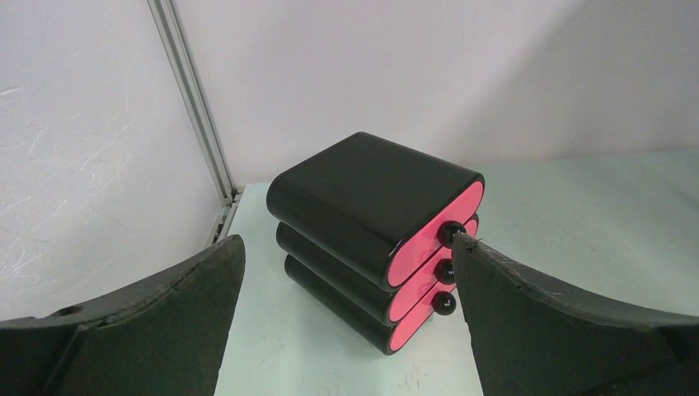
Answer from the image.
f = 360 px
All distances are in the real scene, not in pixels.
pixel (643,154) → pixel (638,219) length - 24 centimeters
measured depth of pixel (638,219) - 58 centimeters
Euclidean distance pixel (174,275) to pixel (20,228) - 34 centimeters
